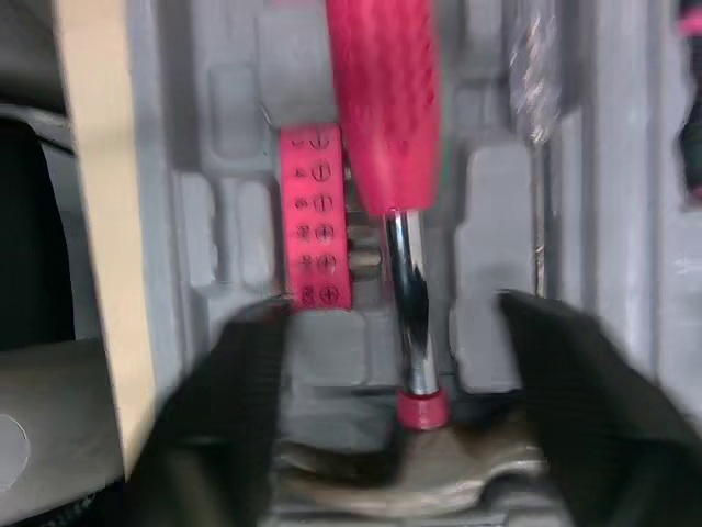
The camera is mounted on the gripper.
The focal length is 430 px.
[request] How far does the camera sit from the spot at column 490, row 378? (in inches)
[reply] 4.5
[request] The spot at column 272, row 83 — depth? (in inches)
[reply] 4.4
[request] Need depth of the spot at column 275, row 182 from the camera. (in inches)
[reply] 4.7
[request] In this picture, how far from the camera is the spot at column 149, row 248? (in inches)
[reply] 4.7
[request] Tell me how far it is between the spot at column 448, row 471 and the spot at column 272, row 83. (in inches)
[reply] 4.3
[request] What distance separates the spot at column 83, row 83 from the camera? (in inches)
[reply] 5.2
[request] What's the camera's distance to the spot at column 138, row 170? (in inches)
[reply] 4.7
